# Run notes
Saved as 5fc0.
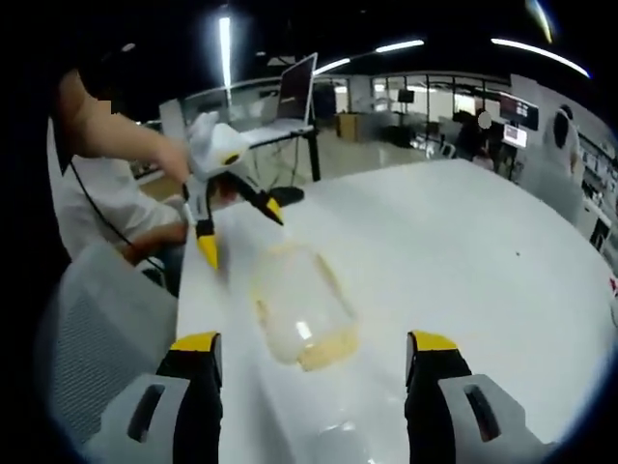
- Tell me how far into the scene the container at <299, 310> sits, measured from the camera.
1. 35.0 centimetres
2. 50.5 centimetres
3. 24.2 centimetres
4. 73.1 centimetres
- 3. 24.2 centimetres
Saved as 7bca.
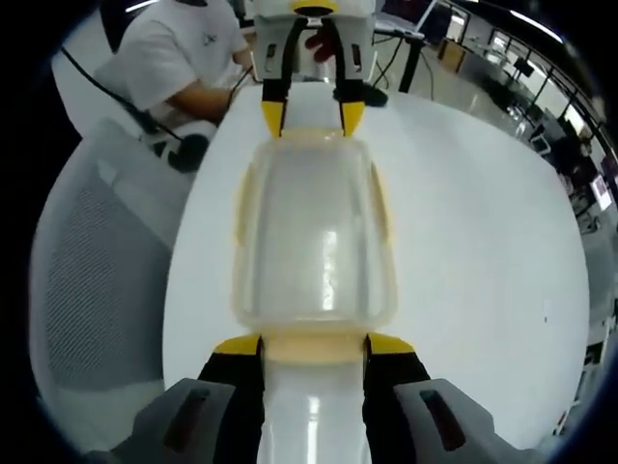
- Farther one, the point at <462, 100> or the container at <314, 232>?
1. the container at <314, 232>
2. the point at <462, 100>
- 2. the point at <462, 100>
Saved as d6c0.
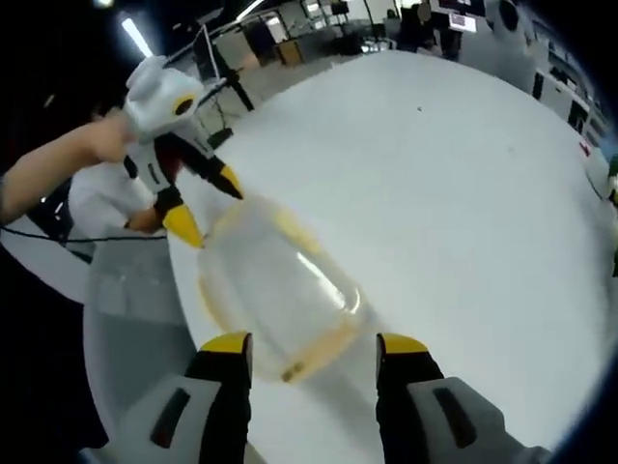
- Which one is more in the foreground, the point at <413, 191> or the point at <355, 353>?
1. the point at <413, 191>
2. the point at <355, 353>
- 2. the point at <355, 353>
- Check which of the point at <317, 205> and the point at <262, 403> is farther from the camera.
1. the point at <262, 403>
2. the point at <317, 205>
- 2. the point at <317, 205>
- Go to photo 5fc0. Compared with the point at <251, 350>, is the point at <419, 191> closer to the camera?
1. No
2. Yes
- 1. No
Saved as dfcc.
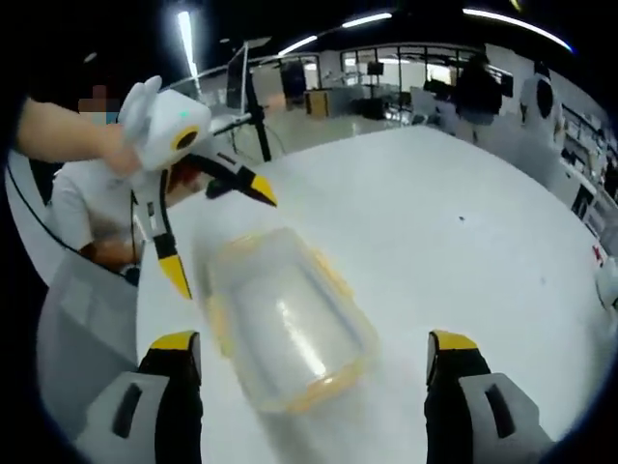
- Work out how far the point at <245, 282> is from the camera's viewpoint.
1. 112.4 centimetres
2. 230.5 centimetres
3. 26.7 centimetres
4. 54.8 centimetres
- 3. 26.7 centimetres
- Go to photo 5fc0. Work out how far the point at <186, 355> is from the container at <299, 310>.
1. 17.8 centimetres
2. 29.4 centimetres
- 1. 17.8 centimetres
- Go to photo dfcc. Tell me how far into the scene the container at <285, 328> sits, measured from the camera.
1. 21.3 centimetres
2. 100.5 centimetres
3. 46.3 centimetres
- 1. 21.3 centimetres
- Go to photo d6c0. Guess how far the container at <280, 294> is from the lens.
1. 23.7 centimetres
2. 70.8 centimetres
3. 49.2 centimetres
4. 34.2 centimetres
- 1. 23.7 centimetres
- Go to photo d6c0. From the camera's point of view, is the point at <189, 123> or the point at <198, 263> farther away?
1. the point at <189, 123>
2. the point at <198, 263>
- 2. the point at <198, 263>
